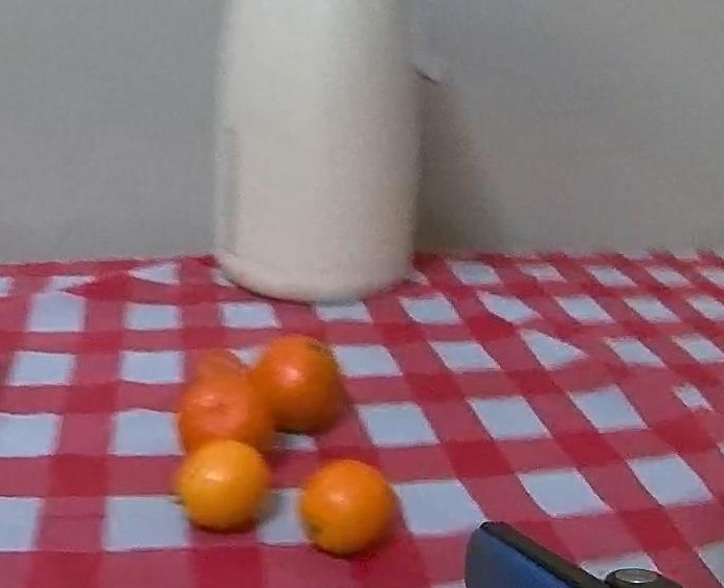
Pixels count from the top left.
camera depth of the point at 173,571: 9.6 in.
camera depth of the point at 546,525: 11.2 in.
camera depth of the white jug seen at 315,87: 16.7 in.
